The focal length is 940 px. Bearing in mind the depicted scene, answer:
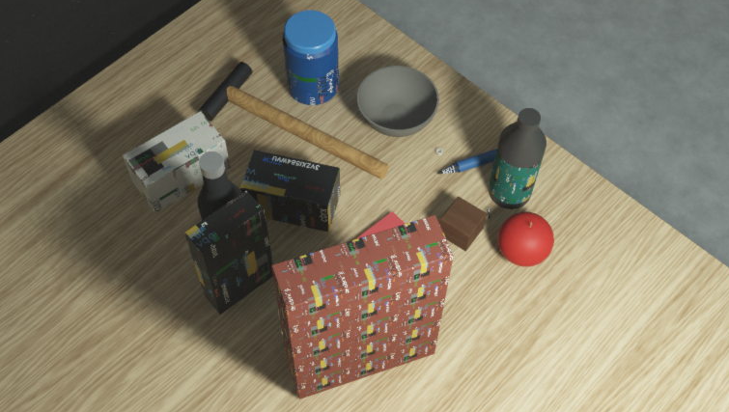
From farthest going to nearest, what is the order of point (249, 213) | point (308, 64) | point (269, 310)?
1. point (308, 64)
2. point (269, 310)
3. point (249, 213)

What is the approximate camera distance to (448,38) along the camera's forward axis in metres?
2.535

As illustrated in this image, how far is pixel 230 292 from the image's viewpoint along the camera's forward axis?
1.284 meters

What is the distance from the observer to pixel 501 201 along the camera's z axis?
1392mm

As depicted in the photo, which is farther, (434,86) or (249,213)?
(434,86)

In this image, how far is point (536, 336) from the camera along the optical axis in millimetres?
1299

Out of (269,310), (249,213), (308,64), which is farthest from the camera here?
(308,64)

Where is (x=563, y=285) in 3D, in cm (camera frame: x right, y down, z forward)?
(28.2, 11.2, 134.0)

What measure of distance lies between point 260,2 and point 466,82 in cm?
38.3

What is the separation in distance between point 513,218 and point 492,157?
0.144 meters

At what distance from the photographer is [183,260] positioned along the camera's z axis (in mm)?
1354

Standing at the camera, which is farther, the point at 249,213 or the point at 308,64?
the point at 308,64

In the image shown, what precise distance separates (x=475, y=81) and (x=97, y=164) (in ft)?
4.150

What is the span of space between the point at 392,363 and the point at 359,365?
0.057m

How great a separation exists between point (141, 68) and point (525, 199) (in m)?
0.652

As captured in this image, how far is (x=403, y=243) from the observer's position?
3.422 ft

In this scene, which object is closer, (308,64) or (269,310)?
(269,310)

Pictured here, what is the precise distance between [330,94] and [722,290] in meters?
0.651

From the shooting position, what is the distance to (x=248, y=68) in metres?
1.506

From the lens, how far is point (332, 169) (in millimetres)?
1347

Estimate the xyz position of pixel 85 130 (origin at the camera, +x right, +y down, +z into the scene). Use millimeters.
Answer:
(-435, -117, 1469)

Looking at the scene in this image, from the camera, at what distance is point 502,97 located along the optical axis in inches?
95.80

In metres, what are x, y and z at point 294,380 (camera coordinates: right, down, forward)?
(-0.093, 0.231, 1.247)
